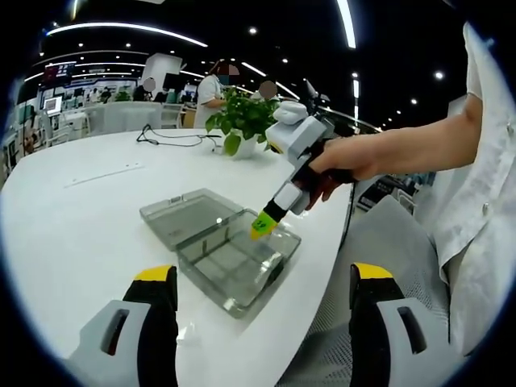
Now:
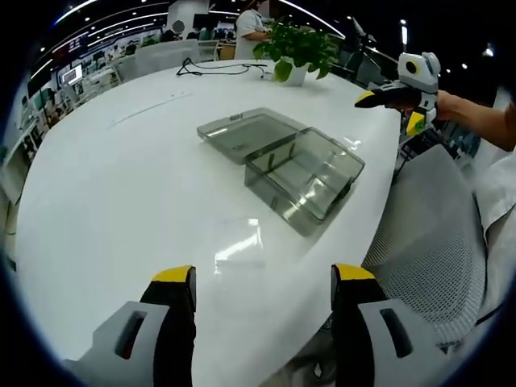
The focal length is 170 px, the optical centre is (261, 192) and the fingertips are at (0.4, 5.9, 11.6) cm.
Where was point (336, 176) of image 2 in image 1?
[271, 256]
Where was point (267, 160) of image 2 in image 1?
[200, 246]
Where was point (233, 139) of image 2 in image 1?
[171, 222]
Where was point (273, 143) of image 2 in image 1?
[205, 230]
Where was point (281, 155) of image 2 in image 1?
[216, 239]
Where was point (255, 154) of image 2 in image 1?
[187, 242]
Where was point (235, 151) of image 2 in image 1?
[171, 236]
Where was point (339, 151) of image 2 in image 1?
[274, 230]
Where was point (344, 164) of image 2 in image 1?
[280, 242]
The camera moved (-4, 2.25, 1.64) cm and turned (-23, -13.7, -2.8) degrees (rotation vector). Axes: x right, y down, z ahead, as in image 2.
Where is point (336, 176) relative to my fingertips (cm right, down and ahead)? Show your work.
Same point in image 1: (271, 256)
Lens distortion: too large to triangulate
Depth ≈ 27.0 cm
Right of the camera ≈ 12.7 cm
Down from the camera ≈ -2.7 cm
Offset = (right, down, depth) - fingertips = (12.7, -2.7, 27.0) - (0.4, 5.9, 11.6) = (12.3, -8.6, 15.4) cm
Between the fingers? no
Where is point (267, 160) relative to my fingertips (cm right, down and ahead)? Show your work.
Same point in image 1: (200, 246)
Lens distortion: too large to triangulate
Depth ≈ 23.7 cm
Right of the camera = (x - centre x) · depth / focal length = (267 - 261) · 23.7 / 170 = 0.8 cm
Down from the camera = (y - centre y) · depth / focal length = (160 - 192) · 23.7 / 170 = -4.5 cm
Offset = (right, down, depth) - fingertips = (0.8, -4.5, 23.7) - (0.4, 5.9, 11.6) = (0.4, -10.4, 12.1) cm
Between the fingers? no
